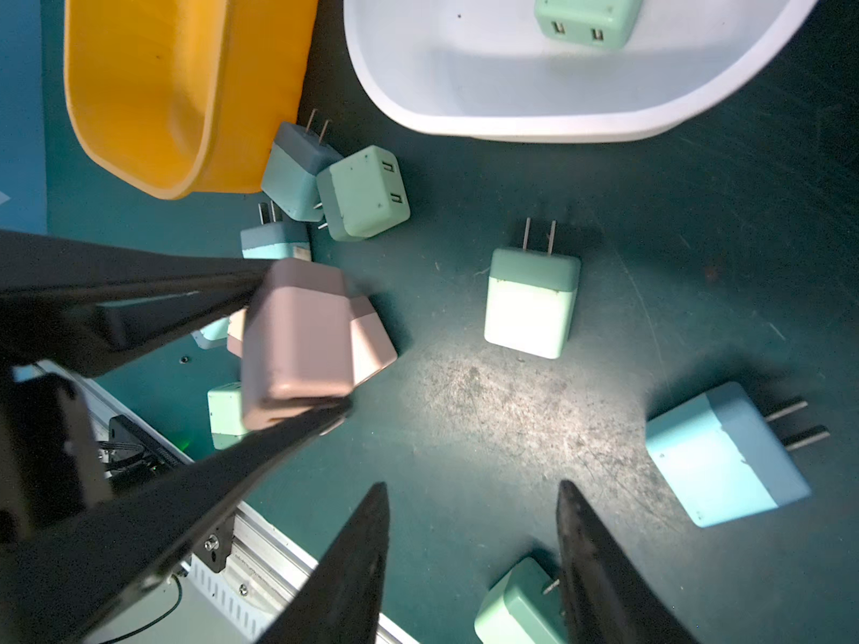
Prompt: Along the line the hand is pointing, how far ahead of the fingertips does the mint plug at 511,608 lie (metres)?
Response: 0.045 m

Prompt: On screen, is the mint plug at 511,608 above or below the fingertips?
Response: below

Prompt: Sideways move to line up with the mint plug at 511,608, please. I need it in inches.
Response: 0.8 in to the right

